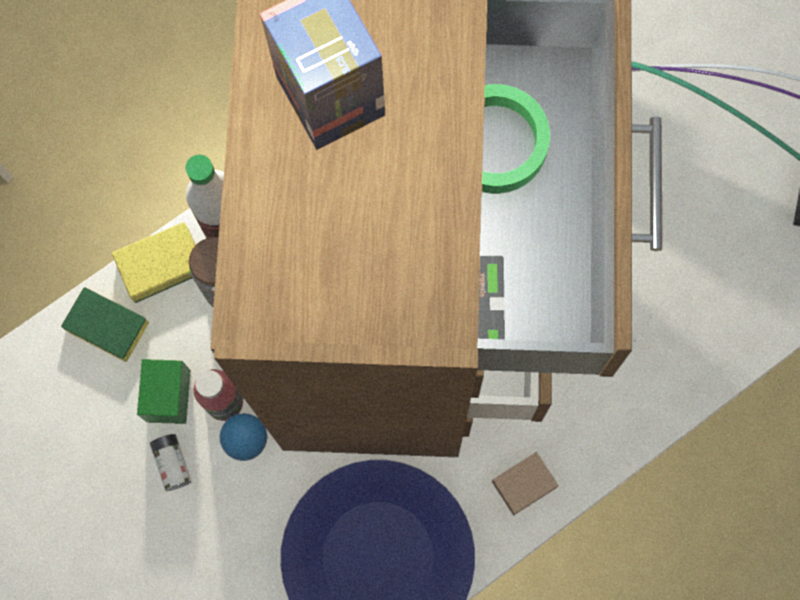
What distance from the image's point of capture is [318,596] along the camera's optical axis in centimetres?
156.1

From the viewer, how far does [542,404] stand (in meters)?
1.356

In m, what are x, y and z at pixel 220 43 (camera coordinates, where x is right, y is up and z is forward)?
(-0.341, 0.487, 2.536)

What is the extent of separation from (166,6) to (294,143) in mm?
1541

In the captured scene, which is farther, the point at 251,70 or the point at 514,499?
the point at 514,499

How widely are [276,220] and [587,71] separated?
0.362 m

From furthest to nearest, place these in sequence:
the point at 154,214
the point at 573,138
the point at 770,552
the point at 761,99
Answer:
1. the point at 154,214
2. the point at 770,552
3. the point at 761,99
4. the point at 573,138

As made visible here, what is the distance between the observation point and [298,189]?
111.0cm

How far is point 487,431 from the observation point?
1.616 meters

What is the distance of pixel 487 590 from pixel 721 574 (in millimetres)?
401

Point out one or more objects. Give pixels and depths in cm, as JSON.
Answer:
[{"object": "box", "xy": [325, 66], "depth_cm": 100.6}, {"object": "ball", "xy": [243, 437], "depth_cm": 156.2}]

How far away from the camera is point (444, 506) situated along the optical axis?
157.9cm

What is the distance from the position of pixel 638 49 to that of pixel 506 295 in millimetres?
642

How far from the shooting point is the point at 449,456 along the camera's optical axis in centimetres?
160.2

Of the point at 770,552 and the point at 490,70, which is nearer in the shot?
the point at 490,70

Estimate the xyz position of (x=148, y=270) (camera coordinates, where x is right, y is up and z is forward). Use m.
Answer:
(-0.309, 0.036, 1.641)

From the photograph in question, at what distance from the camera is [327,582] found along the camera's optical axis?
1571 millimetres

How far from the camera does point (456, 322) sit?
1080mm
